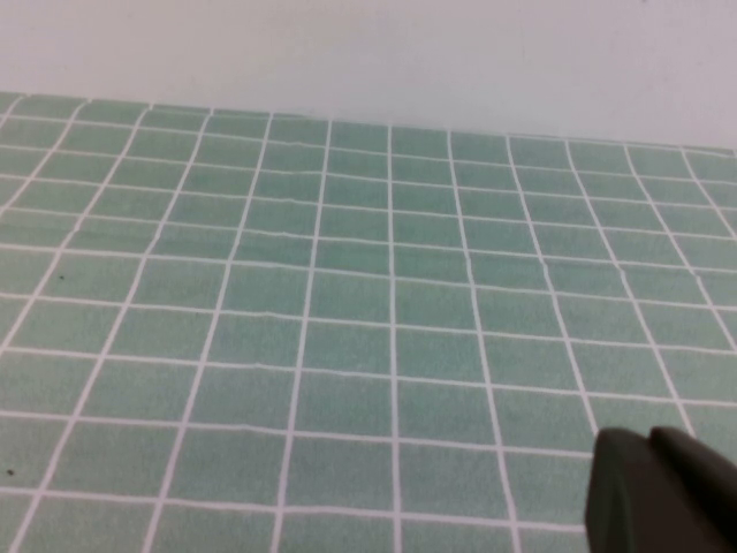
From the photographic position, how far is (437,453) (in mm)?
322

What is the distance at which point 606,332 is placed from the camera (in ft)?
1.315

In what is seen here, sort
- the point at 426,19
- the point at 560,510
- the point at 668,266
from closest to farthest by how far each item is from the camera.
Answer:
the point at 560,510
the point at 668,266
the point at 426,19

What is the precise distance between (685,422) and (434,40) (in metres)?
0.334

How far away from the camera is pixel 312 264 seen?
423 mm

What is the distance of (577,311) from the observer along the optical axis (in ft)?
1.355

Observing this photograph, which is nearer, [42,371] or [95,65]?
[42,371]

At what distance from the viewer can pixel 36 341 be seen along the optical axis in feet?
1.153

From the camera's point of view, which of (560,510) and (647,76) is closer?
(560,510)

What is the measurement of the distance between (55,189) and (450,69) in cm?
30.4

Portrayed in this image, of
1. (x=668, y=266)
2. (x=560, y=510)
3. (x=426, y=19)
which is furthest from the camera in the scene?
(x=426, y=19)

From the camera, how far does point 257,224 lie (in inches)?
17.72

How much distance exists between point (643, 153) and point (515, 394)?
0.320 meters

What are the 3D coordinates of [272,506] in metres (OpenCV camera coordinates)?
(-0.039, 0.090, 0.293)

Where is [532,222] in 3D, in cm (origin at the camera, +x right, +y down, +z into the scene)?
(11.5, -4.7, 48.3)

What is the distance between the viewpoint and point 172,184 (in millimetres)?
475

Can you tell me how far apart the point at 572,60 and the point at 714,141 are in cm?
15.0

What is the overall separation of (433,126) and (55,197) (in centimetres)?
29.6

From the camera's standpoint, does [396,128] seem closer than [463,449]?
No

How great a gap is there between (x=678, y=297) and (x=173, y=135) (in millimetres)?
371

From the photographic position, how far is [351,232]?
0.454 metres

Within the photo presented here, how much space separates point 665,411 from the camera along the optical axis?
0.358 m

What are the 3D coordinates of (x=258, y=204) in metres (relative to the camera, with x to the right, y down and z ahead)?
(-0.072, -0.058, 0.468)
